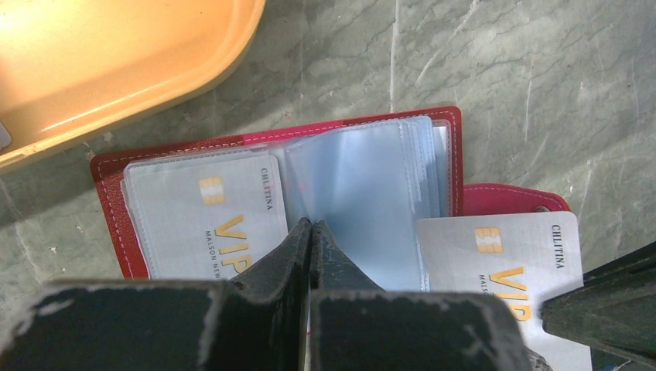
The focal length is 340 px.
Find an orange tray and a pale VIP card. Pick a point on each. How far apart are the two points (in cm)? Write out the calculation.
Orange tray: pixel (105, 61), depth: about 12.0 cm
Pale VIP card: pixel (206, 208), depth: about 13.6 cm
Gap in the image plane: about 6.2 cm
Depth gap = 13.6 - 12.0 = 1.6 cm
Distance = sqrt(gap in the image plane^2 + depth gap^2) = sqrt(6.2^2 + 1.6^2) = 6.4 cm
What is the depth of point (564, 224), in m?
0.110
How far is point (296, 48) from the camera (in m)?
0.137
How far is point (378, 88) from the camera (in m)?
0.149
